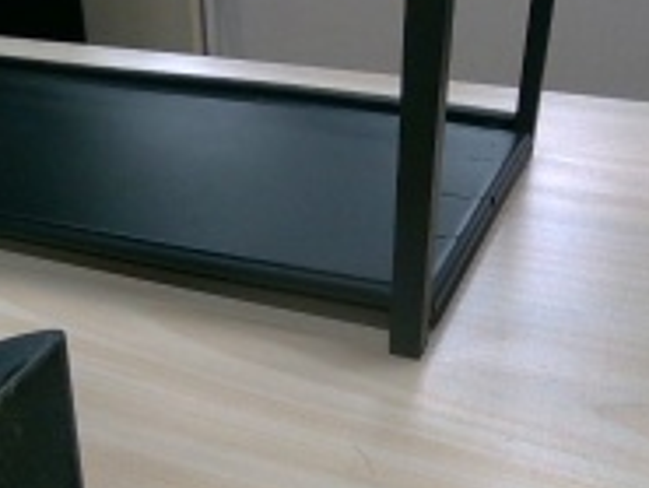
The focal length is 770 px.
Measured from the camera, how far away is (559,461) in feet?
0.749

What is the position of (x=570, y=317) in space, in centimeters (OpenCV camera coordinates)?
(9.9, 3.0, 30.4)

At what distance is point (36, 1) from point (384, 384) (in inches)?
53.33

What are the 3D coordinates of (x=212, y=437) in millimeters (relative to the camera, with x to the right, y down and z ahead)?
(-35, 60, 235)

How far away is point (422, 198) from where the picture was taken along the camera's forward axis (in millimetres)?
253

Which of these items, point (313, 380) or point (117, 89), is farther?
point (117, 89)

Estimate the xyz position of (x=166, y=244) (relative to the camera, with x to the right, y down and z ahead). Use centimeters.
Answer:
(-6.5, 0.0, 31.7)

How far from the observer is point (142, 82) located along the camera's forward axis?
49.9 cm

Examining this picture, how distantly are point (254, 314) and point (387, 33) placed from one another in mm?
1275

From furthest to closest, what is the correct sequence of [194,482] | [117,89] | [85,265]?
[117,89]
[85,265]
[194,482]

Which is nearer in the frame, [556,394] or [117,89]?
[556,394]

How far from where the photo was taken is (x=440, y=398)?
0.834ft

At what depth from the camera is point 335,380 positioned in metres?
0.262

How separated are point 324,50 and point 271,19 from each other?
0.123 m

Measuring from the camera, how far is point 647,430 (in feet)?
0.795

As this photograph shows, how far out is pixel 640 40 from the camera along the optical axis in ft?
4.420

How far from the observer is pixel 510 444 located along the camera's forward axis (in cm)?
23.4

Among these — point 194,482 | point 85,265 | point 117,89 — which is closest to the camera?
point 194,482

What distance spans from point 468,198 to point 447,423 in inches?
5.79

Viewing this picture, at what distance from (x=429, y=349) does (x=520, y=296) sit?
5.8 cm

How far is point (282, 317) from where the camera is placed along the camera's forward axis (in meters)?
0.297

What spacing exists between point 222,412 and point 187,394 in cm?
1.6
